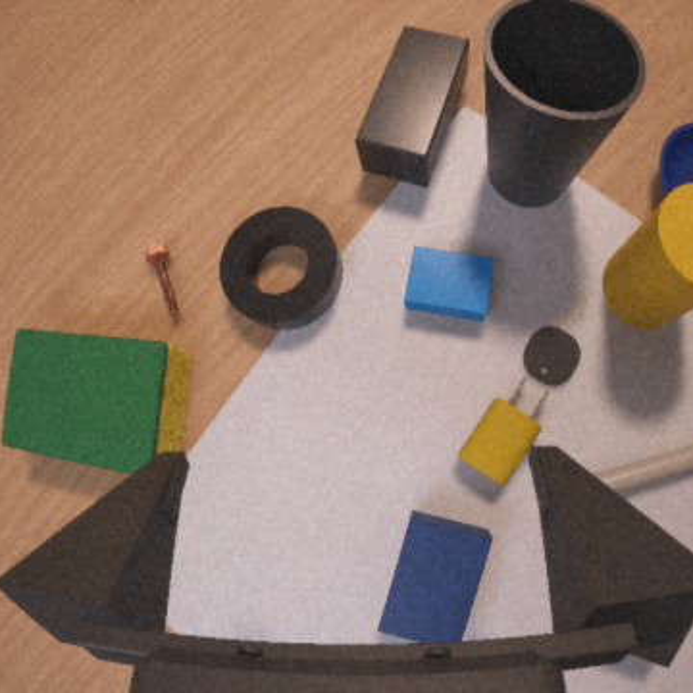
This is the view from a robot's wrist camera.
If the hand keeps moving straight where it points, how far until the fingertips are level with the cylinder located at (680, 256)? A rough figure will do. ~3 inches
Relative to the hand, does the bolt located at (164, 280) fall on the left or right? left
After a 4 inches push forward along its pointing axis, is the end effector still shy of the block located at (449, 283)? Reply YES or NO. YES
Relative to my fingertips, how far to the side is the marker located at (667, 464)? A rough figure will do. right by 6 inches
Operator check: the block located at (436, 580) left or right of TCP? right
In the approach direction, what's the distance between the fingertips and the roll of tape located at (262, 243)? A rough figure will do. ~6 inches
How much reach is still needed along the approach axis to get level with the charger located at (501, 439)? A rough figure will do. ~3 inches
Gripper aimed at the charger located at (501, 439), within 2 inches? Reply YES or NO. NO
